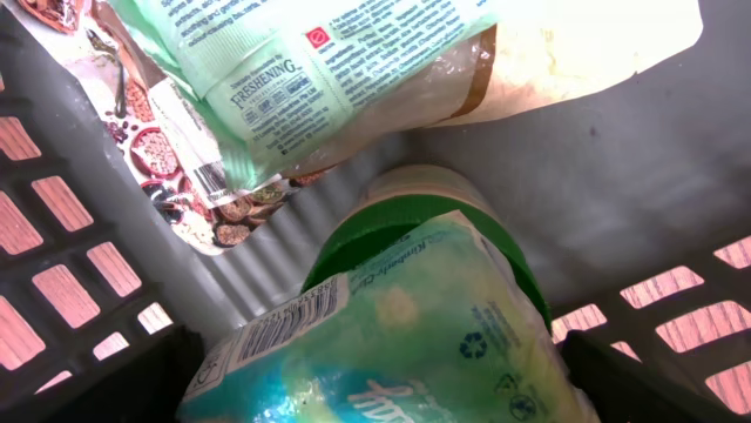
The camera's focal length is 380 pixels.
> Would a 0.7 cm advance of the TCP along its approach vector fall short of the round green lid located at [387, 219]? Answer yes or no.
Yes.
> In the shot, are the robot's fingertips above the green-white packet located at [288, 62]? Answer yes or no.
No.
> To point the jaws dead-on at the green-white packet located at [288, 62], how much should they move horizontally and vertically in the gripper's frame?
2.4 cm to the left / 6.3 cm up.
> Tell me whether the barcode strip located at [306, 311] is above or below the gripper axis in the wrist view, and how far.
1.8 cm up.
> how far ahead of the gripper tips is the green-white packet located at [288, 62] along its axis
4.3 cm.
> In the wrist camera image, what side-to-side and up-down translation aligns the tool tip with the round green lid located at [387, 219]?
0.4 cm to the right / 2.7 cm up.
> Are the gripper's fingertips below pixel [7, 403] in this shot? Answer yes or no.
No.
